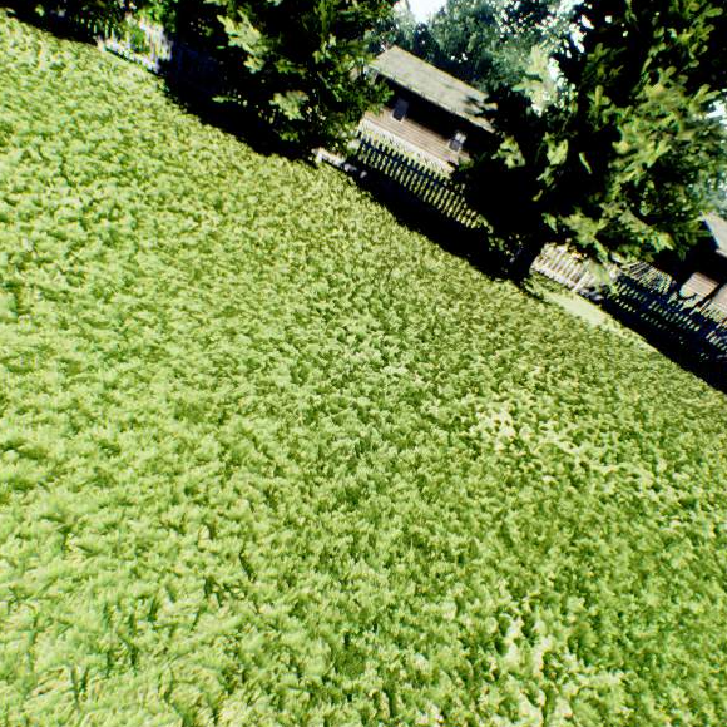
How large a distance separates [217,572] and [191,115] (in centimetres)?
1165

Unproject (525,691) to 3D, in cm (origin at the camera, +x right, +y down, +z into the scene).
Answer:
(95, 191, 237)

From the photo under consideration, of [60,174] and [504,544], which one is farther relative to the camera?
[60,174]

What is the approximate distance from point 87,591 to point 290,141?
13.7m

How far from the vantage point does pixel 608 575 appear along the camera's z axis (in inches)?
132

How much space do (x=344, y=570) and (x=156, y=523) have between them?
3.63 ft

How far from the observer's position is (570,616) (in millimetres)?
2906

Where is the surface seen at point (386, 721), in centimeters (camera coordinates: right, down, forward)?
(12, 170, 195)

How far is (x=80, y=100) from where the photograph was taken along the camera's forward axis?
7.42 metres

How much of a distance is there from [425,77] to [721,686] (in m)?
37.5

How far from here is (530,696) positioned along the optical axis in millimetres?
2306

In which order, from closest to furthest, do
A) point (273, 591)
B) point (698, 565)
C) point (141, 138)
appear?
point (273, 591) < point (698, 565) < point (141, 138)

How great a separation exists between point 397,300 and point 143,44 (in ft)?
42.1

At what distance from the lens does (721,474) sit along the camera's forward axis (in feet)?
20.1

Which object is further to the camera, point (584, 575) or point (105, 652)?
point (584, 575)

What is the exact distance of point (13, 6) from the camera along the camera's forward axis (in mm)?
11909

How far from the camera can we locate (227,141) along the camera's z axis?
9.83m

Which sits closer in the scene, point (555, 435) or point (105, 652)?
point (105, 652)

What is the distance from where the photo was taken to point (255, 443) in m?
2.94

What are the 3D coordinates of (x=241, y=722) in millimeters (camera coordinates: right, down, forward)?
(-500, 1481, 1723)

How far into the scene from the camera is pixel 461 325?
647cm

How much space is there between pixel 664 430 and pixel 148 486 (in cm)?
753

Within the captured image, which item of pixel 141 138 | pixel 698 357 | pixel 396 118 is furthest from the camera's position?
pixel 396 118
